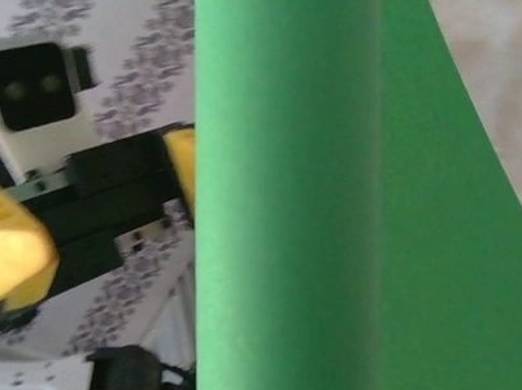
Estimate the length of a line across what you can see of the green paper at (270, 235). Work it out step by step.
Real span ≈ 1.8 cm
Endpoints: (196, 235), (377, 235)
Apparent span = 377 - 196 = 181 px
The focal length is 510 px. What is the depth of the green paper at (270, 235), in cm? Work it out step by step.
Depth = focal length * real span / apparent span = 510 * 1.8 / 181 = 5.1 cm
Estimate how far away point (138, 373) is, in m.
0.520
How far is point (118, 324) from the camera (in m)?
0.862
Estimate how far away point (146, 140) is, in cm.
29.9
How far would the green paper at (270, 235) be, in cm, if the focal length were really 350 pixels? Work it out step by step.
Depth = focal length * real span / apparent span = 350 * 1.8 / 181 = 3.5 cm
